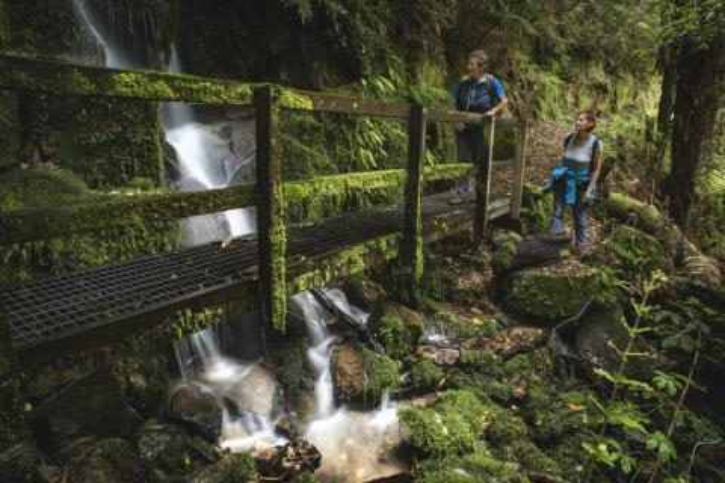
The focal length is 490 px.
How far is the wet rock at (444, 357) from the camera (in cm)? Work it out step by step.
Opposite edges: (429, 356), (460, 357)
Physical span ≈ 38.1 cm
Span in pixels = √((460 − 429)² + (357 − 356)²) = 31 px
Depth = focal length × physical span ÷ span in pixels = 490 × 38.1 ÷ 31 = 602.2 cm
